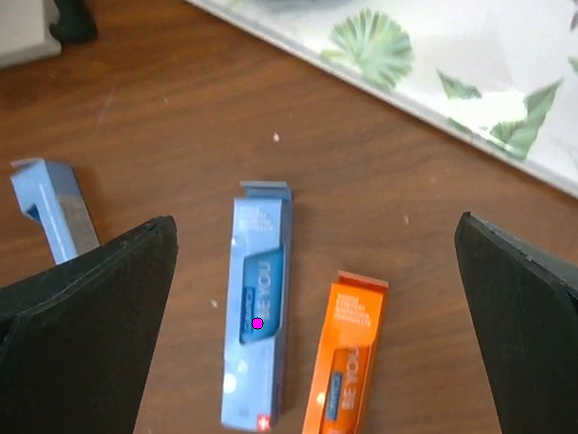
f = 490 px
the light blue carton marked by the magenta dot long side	0.172 m
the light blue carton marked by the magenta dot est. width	0.043 m
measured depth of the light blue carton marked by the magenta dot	0.347 m
